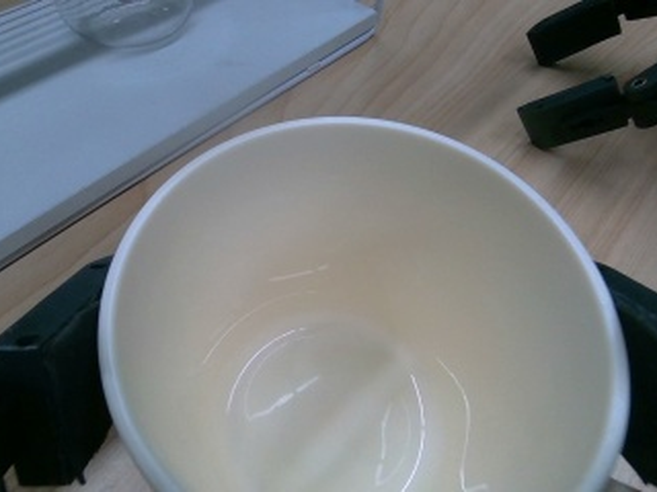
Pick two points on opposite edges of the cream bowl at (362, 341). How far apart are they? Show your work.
True span ~ 8.2 cm
Edge pixels: (103, 304), (610, 304)
Span in the image = 610 - 103 = 507 px
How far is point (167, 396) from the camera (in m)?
0.085
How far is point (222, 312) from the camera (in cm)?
10.3
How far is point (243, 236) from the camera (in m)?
0.098
